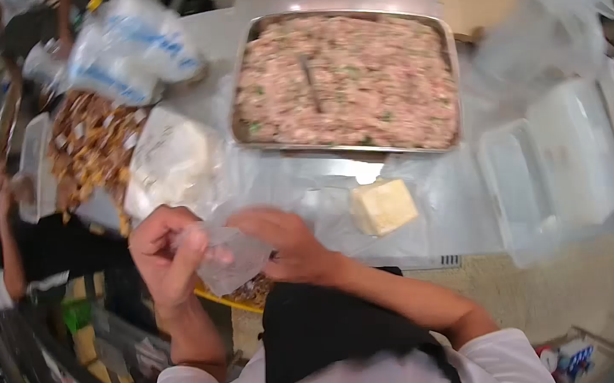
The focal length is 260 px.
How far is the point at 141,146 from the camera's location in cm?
54.3

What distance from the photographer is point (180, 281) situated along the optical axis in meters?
0.193

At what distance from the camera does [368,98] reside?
0.471 metres

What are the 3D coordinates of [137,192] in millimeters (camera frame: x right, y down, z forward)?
(-402, 12, 529)

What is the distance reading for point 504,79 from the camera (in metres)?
0.460

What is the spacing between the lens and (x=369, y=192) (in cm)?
46.8

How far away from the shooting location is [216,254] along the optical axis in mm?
225

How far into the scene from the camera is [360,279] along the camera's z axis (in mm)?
312

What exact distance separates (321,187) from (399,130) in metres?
0.196

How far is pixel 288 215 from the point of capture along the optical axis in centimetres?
29.5

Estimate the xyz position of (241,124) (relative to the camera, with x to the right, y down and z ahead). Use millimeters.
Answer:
(-142, -141, 542)

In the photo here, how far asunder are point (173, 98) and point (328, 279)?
28.76 inches

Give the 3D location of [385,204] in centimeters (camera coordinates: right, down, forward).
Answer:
(13.9, 2.5, 45.5)

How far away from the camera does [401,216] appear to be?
450 mm

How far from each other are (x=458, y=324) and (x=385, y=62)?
49.0cm
